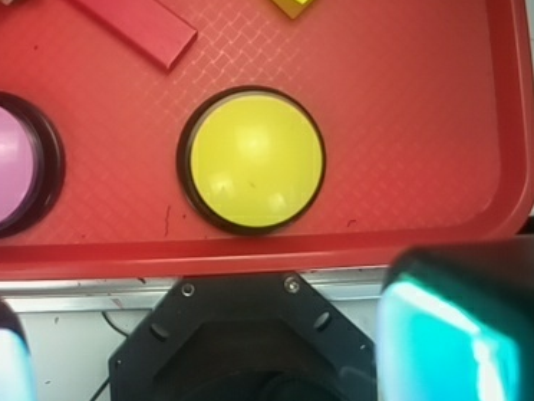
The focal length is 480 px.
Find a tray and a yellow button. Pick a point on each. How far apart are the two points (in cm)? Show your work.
Tray: pixel (462, 163), depth ≈ 29.2 cm
Yellow button: pixel (250, 160), depth ≈ 25.2 cm
Gap across the image ≈ 13.7 cm
Depth gap = 29.2 - 25.2 = 4.0 cm
Straight-line distance = √(gap across the image² + depth gap²) = √(13.7² + 4.0²) = 14.3 cm
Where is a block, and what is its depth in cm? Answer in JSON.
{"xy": [121, 6], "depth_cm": 27.2}
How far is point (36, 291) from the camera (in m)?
0.28
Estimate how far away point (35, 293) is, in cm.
28.1
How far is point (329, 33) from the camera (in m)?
0.29
